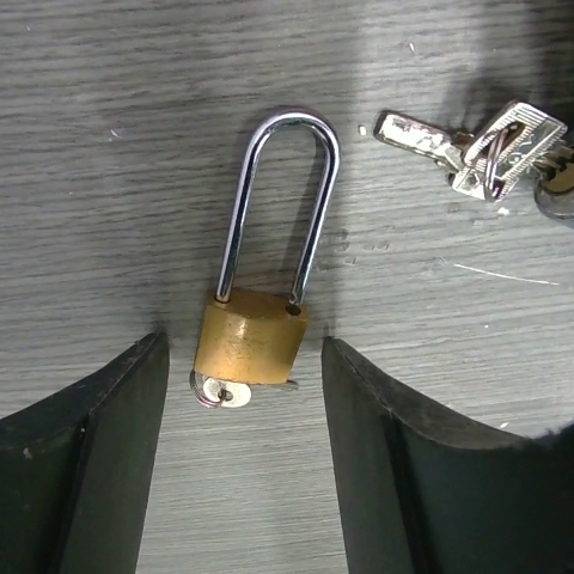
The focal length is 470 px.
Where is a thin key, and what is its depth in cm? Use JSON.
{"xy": [397, 130], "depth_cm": 11.1}
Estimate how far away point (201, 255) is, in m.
0.132
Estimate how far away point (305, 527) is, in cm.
23.2
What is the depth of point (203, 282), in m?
0.137
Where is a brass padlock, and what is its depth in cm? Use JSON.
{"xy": [254, 329], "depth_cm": 13.1}
